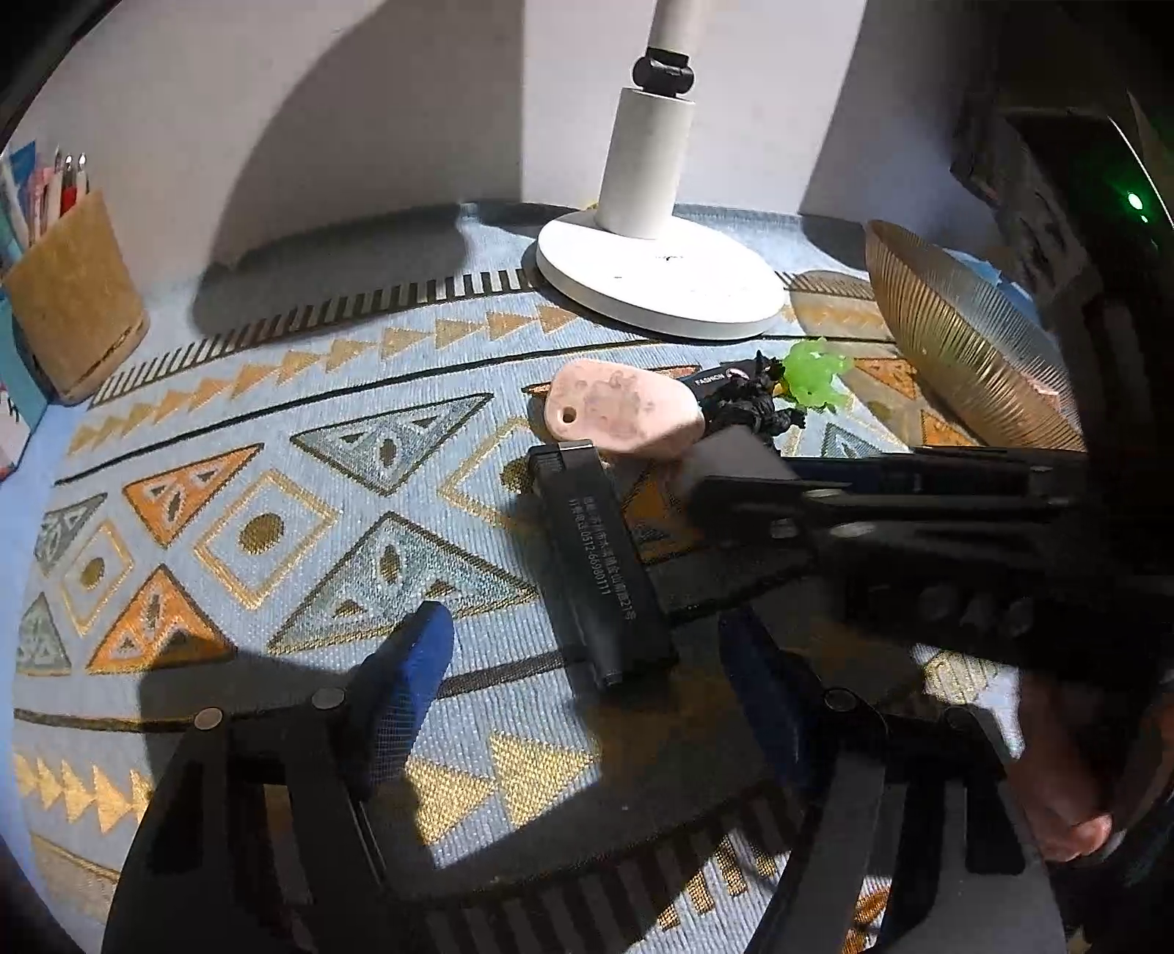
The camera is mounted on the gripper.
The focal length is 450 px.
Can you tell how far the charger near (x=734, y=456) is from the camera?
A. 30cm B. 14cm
B.
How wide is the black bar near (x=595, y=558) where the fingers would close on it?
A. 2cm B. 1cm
A.
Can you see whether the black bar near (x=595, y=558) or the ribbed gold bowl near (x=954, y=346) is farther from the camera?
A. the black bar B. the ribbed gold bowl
B.
